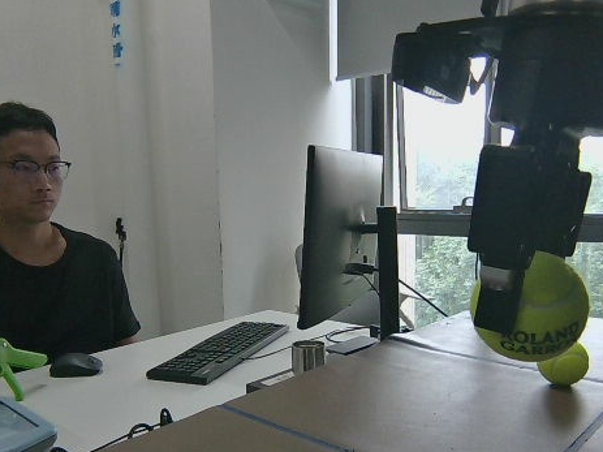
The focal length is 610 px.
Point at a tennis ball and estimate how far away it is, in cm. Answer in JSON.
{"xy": [552, 310], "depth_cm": 33.6}
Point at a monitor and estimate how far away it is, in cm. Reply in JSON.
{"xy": [344, 180], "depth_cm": 116.1}
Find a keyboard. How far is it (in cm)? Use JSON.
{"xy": [220, 352], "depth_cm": 135.8}
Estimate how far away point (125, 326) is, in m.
1.616
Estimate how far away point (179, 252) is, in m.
2.635
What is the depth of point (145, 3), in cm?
250.9
